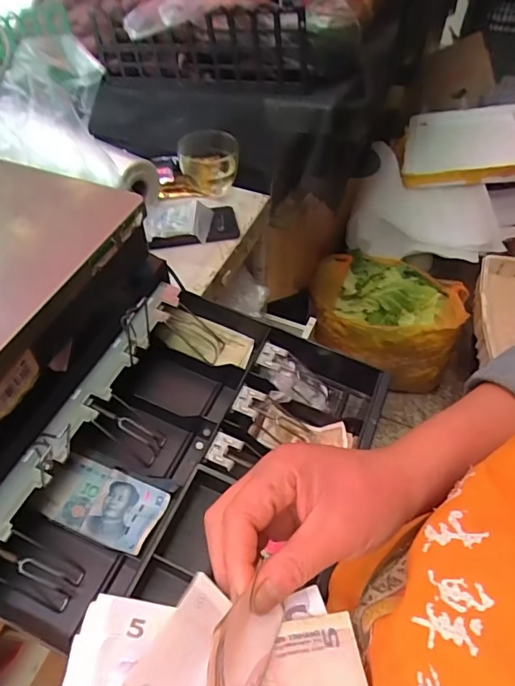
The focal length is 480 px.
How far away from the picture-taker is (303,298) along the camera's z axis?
141.9cm

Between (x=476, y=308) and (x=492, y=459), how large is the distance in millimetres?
1308

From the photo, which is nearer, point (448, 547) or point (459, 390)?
point (448, 547)

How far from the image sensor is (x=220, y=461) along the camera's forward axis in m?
0.475

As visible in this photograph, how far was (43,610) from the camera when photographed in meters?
0.416

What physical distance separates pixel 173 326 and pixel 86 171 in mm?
275

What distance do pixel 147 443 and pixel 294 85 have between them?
0.595 metres

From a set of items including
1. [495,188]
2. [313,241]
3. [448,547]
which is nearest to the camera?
[448,547]

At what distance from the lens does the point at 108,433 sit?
1.600 ft

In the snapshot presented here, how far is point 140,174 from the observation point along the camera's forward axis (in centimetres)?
74.8

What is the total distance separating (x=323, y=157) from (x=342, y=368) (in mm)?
522

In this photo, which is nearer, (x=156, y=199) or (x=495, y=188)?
(x=156, y=199)

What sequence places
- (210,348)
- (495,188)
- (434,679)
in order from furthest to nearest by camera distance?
(495,188) > (210,348) > (434,679)

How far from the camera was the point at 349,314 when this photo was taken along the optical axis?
142.3 cm

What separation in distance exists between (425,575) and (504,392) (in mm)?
162

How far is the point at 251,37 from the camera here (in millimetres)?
708

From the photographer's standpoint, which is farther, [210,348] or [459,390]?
[459,390]

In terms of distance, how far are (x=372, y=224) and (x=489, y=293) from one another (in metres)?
0.406

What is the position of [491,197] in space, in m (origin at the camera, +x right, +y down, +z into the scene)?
(0.852, -0.530, 1.739)

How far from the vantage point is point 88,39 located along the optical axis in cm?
82.8

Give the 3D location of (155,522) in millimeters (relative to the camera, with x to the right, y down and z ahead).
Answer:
(-100, 176, 468)

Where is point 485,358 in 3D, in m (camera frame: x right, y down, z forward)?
(0.631, 0.043, 1.325)

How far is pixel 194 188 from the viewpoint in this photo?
0.834 m
